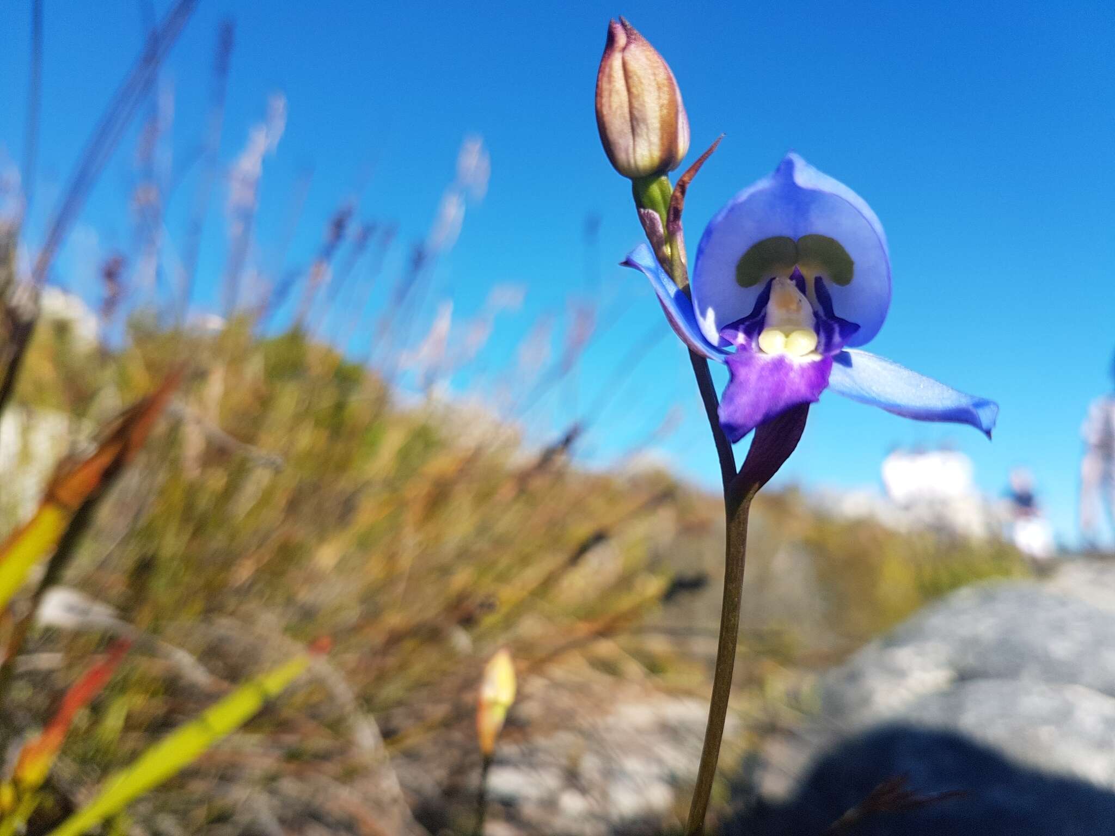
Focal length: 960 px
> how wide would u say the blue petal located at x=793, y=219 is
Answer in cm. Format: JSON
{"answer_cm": 1.9}
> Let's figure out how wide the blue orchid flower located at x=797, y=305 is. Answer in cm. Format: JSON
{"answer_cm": 3.4}
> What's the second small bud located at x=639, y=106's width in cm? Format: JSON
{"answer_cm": 0.8}
